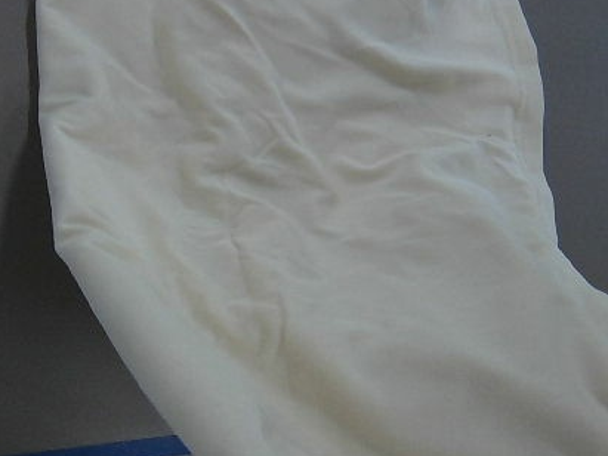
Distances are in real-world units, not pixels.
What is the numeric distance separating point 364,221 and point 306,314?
0.219ft

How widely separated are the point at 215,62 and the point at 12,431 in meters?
0.194

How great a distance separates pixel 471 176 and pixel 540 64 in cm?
11.1

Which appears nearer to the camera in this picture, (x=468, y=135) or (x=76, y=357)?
(x=76, y=357)

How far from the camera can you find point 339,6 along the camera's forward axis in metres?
0.375

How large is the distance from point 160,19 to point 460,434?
0.754ft

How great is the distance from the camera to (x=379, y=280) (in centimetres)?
32.0

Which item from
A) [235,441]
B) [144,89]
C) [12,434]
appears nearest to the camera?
[235,441]

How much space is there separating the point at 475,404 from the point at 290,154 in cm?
14.8

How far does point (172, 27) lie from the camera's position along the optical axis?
1.077 ft

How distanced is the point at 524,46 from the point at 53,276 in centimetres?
31.4

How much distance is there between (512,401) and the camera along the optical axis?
0.955 ft

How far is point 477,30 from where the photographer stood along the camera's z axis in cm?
42.4

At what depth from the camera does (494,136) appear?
0.422m

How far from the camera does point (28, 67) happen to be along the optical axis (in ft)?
1.000

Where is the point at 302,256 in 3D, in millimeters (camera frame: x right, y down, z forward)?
(-1, 13, 320)

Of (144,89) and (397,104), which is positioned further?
(397,104)

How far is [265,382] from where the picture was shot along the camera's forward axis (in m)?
0.281

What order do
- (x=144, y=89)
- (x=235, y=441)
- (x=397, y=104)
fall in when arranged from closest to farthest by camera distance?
(x=235, y=441)
(x=144, y=89)
(x=397, y=104)

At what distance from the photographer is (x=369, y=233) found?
0.336 meters

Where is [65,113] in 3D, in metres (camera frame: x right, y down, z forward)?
(-0.106, -0.051, 0.300)

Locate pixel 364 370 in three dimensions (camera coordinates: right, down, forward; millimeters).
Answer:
(25, 59, 286)
